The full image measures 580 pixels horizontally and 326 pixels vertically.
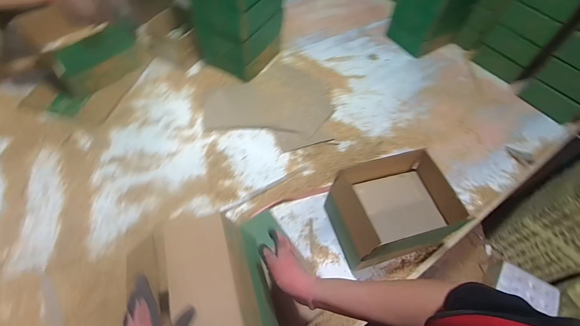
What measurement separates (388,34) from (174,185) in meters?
1.111

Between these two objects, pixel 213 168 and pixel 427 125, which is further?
pixel 427 125

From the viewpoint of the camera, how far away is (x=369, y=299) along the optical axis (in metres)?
0.458

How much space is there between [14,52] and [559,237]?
2.551 meters

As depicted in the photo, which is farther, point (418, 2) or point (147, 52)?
point (418, 2)

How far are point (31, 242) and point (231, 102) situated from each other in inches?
25.79

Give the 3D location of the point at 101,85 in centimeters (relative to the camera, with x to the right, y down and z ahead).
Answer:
(-61.6, -25.3, 99.4)

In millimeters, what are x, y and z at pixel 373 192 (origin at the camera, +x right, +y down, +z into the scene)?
(214, 77, 784)

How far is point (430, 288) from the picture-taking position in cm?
43.4

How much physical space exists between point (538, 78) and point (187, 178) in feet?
4.437

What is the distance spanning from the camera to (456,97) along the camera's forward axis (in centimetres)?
119.3

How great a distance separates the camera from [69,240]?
74.2cm

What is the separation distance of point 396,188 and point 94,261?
761 millimetres

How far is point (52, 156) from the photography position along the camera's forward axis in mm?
860

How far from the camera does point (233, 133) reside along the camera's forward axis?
0.963 m

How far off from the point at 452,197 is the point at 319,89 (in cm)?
58.7

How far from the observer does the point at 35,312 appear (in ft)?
1.923

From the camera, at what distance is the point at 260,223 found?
77.4cm

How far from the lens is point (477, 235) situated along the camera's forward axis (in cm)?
180.7

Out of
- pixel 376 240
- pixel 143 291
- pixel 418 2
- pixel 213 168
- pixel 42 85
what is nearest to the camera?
pixel 143 291

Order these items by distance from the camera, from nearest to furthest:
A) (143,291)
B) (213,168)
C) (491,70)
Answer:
(143,291) → (213,168) → (491,70)

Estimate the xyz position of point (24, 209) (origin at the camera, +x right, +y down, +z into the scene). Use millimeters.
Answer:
(-679, 120, 780)

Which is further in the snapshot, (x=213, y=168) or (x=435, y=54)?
(x=435, y=54)
